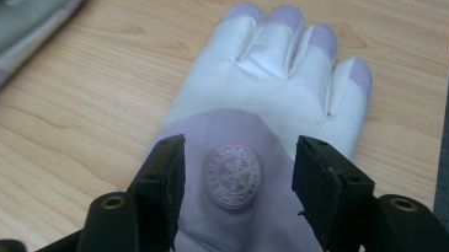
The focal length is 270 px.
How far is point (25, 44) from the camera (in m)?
0.181
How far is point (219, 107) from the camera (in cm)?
16.9
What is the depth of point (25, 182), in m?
0.160
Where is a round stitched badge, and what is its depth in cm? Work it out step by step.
Location: (233, 169)
Opposite edges: (204, 176), (260, 176)
Size in pixels = 260 - 204 = 56 px
Physical size ≈ 3.0 cm
Distance from the camera = focal length × physical size / size in pixels = 270 × 3.0 / 56 = 14.5 cm
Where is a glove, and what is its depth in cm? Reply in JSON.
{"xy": [265, 94], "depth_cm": 17.2}
